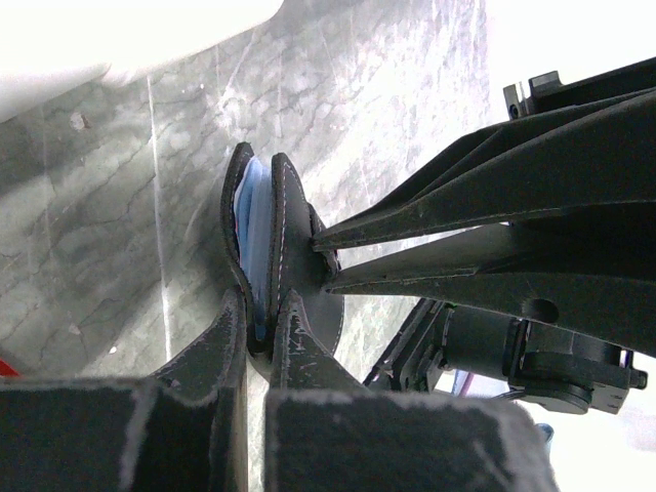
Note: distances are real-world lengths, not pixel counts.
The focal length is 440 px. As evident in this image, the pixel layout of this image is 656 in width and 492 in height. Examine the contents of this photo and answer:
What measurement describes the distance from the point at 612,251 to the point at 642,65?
5.2cm

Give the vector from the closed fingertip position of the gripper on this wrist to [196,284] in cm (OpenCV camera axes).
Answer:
(-3.6, -0.2, 3.5)

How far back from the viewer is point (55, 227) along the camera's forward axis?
5.23 inches

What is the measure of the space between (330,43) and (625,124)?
0.622ft

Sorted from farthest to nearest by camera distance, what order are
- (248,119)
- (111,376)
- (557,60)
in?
(557,60) > (248,119) > (111,376)

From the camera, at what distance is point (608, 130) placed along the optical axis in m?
0.10

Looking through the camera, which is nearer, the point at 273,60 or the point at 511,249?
the point at 511,249

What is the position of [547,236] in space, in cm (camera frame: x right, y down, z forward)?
(6.6, -0.3, 14.0)

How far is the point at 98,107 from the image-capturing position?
0.465ft

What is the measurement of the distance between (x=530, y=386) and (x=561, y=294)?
0.879ft

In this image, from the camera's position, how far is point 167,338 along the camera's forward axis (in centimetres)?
17.3

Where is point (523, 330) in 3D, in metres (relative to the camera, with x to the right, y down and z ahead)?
(0.160, 0.070, 0.379)

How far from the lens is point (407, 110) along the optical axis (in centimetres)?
34.4

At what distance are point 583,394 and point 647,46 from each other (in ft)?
1.22

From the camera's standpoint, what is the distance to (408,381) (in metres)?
0.36

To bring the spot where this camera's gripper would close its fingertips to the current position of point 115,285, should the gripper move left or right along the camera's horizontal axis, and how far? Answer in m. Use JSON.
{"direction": "left", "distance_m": 0.057}

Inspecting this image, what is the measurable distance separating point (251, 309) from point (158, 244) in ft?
0.21

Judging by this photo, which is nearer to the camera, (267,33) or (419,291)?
(419,291)

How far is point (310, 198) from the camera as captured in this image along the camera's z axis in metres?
0.25

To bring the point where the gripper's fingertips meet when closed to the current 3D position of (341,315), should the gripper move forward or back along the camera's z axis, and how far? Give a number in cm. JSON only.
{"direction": "forward", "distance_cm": 5.4}

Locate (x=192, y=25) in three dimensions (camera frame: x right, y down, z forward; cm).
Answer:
(-3.3, -5.4, 10.6)

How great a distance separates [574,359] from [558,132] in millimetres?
280

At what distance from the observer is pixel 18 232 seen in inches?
4.88

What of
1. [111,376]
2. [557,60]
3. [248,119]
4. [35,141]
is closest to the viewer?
[35,141]

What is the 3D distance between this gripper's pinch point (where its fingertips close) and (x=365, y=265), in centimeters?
4.3

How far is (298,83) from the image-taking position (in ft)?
0.75

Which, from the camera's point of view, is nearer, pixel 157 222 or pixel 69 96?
pixel 69 96
